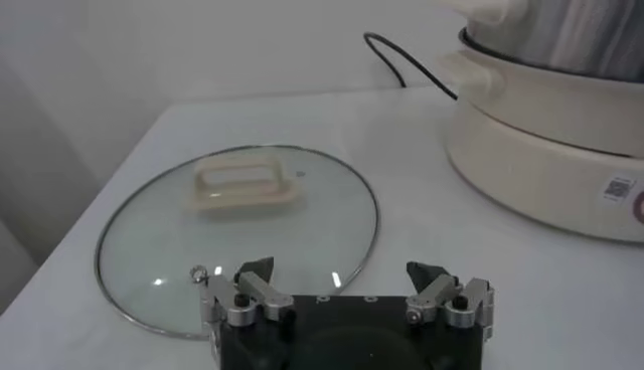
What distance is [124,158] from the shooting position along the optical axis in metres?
0.651

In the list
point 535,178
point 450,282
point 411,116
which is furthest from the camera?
point 411,116

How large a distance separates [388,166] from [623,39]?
0.241 meters

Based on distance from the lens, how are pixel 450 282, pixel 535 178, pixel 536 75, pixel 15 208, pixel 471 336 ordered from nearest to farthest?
1. pixel 471 336
2. pixel 450 282
3. pixel 536 75
4. pixel 535 178
5. pixel 15 208

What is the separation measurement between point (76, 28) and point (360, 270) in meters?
0.579

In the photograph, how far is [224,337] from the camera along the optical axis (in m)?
0.145

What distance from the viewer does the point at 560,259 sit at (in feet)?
0.948

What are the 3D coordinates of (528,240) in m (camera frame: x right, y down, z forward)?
(0.194, 0.047, 0.309)

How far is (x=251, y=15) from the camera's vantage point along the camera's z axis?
21.23 inches

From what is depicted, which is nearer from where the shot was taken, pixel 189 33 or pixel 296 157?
pixel 296 157

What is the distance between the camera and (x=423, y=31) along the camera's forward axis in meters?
0.589

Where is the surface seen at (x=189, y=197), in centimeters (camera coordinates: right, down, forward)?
(-13.1, 0.7, 32.8)

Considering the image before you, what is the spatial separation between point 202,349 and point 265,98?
1.554ft

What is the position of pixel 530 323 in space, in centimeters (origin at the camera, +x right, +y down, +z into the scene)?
(15.4, 9.8, 24.3)

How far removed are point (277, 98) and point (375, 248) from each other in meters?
0.399

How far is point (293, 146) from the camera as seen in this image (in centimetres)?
46.5

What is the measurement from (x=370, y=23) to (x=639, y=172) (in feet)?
1.467

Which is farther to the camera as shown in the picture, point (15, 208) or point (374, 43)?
point (15, 208)

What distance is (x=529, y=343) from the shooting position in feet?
0.755

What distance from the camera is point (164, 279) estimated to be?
0.922 feet

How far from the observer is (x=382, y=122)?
1.716 ft

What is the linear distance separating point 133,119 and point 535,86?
0.627m

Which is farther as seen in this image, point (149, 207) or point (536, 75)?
point (149, 207)
